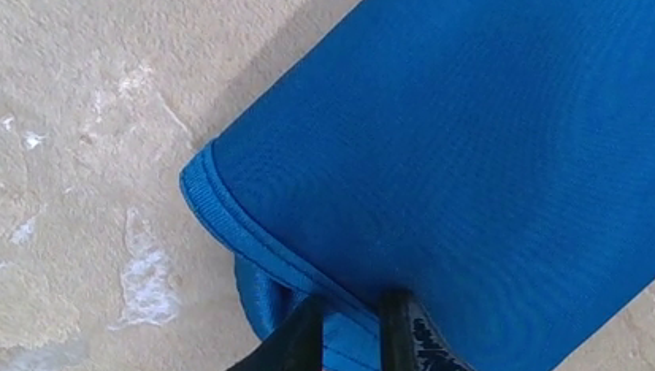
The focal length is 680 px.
In this photo, of pixel (490,103) and pixel (59,319), the more distant one is pixel (59,319).
Comparing pixel (649,354) and pixel (571,137), the smaller distance from the camera belongs to pixel (571,137).
The camera is separated from pixel (162,225) by 14.9 centimeters.
Pixel (145,18) lies at roughly 13.1 centimeters from the camera.
From the lens, pixel (305,179) is about 13.8 centimeters away.
